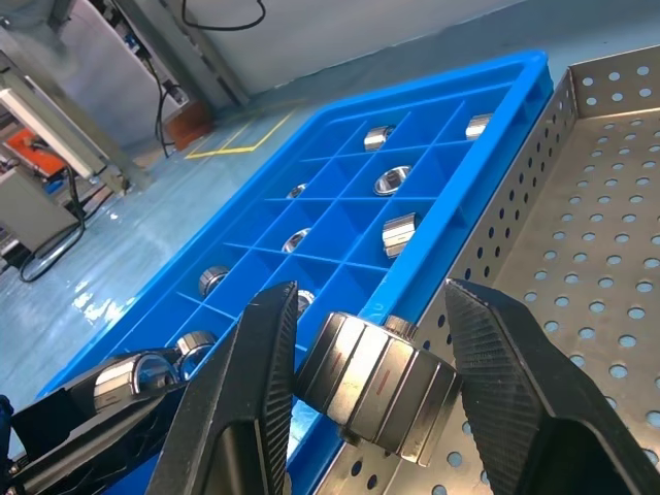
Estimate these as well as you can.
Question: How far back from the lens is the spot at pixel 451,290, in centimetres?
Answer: It's about 10.6 centimetres away.

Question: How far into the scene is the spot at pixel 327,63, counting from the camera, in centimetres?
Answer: 79.1 centimetres from the camera.

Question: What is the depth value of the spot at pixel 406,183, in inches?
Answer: Roughly 10.7 inches from the viewpoint.

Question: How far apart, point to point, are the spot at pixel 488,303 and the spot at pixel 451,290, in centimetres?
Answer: They're about 2.1 centimetres apart.

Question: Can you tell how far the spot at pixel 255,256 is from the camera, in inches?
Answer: That's 12.5 inches.

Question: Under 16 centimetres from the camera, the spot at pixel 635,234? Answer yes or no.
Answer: no

